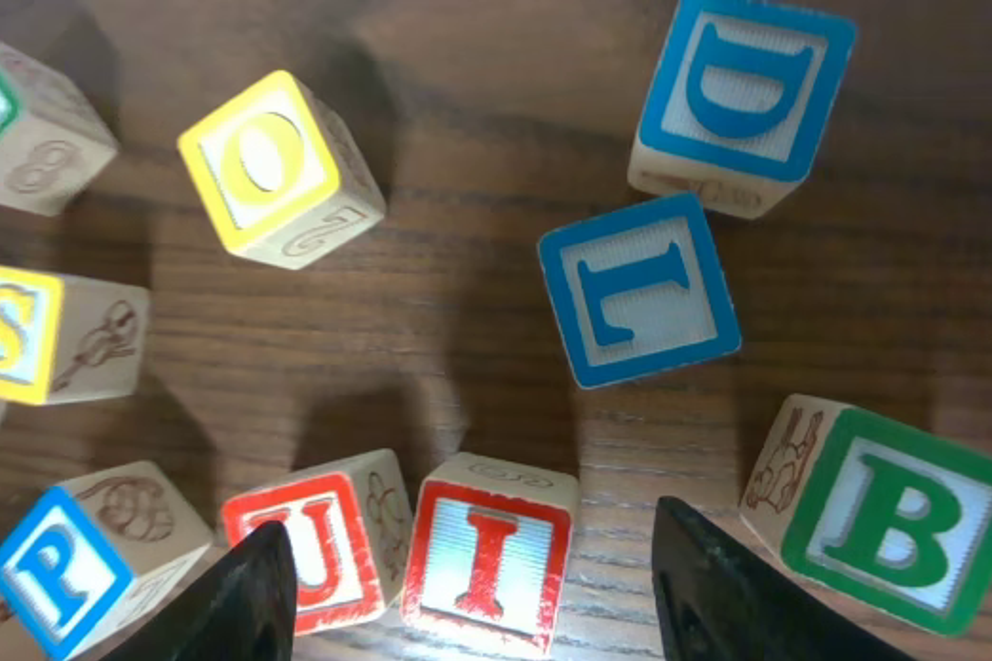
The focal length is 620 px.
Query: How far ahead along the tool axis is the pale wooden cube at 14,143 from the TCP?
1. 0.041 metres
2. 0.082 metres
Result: 2
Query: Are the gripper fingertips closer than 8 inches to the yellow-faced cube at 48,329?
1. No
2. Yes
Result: 2
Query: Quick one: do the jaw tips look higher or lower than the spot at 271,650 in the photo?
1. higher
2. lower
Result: 1
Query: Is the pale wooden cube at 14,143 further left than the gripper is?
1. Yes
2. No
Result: 1
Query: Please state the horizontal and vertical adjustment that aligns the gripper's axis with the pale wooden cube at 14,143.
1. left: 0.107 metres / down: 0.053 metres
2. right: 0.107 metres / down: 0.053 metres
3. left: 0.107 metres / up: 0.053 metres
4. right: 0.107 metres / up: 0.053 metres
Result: 3
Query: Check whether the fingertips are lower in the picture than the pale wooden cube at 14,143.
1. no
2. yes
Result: 2
